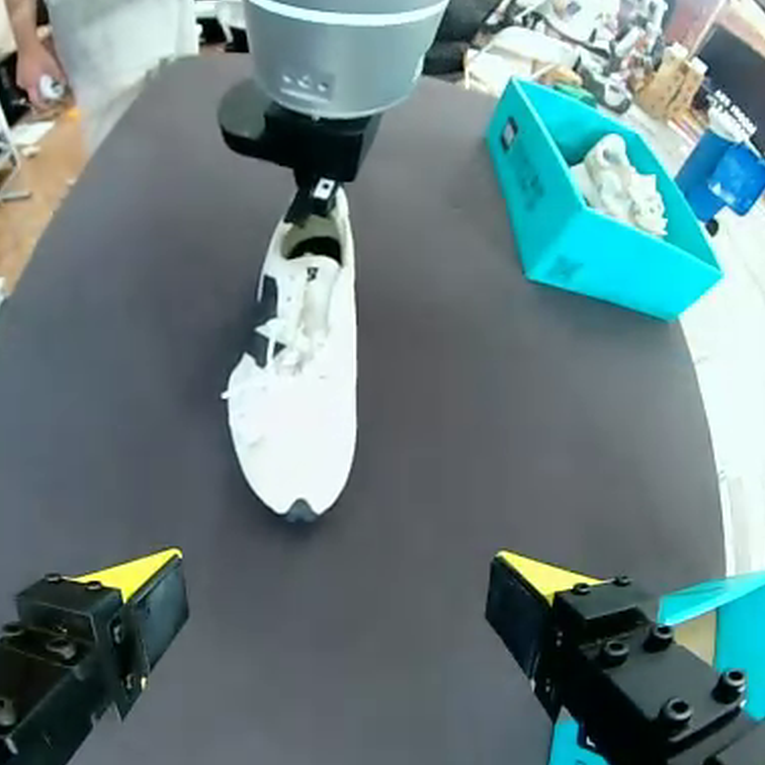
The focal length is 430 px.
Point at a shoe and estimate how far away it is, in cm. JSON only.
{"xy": [292, 391], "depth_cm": 32.2}
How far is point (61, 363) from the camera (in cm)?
37.5
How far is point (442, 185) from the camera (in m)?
0.552
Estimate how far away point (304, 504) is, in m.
0.312
